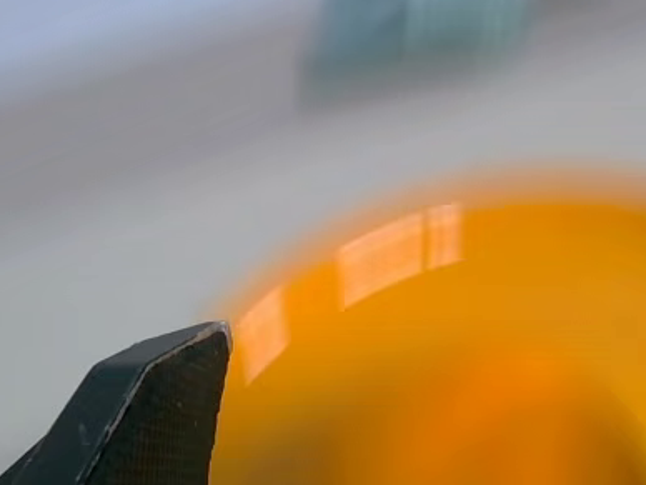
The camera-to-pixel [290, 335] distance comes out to 21.1 cm.
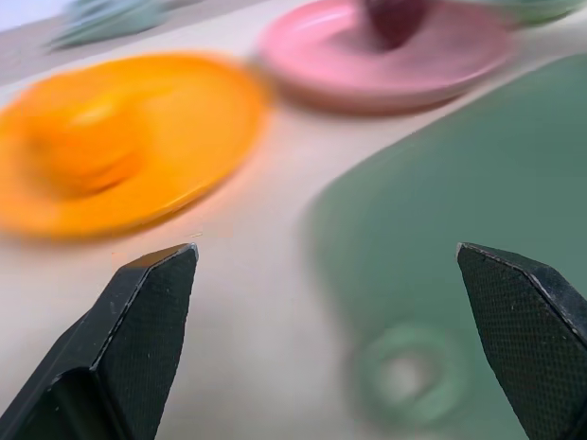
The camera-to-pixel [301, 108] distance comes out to 26.6 cm.
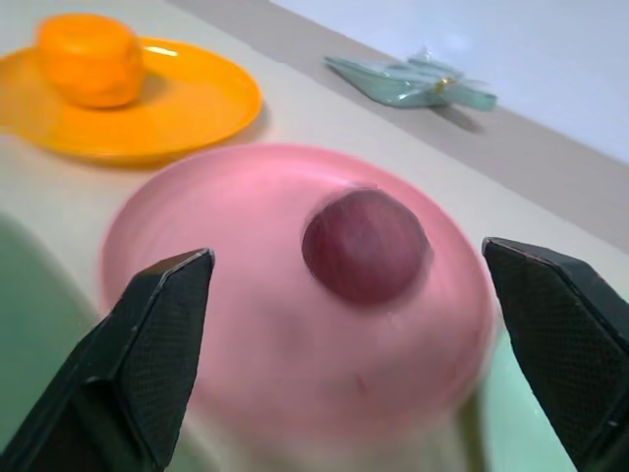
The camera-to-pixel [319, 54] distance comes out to 50.2 cm.
